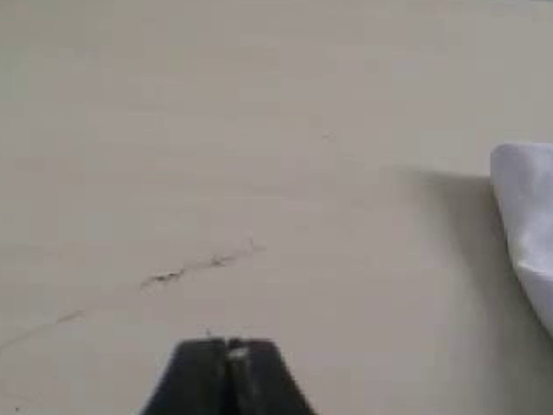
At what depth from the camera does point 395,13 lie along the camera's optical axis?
647 millimetres

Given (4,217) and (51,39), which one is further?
(51,39)

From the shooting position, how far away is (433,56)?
0.596 m

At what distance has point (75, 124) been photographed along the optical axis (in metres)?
0.471

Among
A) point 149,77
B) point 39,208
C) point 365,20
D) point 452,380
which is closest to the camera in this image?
point 452,380

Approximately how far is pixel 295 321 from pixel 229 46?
0.254m

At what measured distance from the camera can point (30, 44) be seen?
53.7 cm

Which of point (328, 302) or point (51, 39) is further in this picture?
point (51, 39)

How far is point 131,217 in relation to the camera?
16.37 inches

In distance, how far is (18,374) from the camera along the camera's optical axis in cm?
33.2

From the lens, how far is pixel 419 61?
0.586 meters

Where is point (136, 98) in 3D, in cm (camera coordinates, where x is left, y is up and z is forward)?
(8.3, 6.5, 50.3)

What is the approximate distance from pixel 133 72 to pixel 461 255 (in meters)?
0.232

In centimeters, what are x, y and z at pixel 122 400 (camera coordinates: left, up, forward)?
(5.9, -7.4, 32.8)

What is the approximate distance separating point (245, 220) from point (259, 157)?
5.7 centimetres

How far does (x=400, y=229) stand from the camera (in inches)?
17.17

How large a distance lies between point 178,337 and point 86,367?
0.133 ft

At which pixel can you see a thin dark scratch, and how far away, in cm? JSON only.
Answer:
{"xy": [191, 267], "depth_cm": 39.2}
